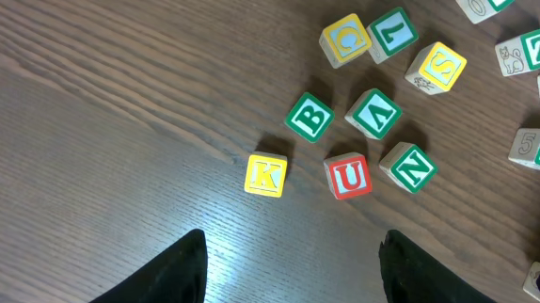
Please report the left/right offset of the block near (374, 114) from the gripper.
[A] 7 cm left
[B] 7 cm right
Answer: B
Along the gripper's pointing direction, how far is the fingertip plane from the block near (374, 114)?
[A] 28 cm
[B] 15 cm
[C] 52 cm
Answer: B
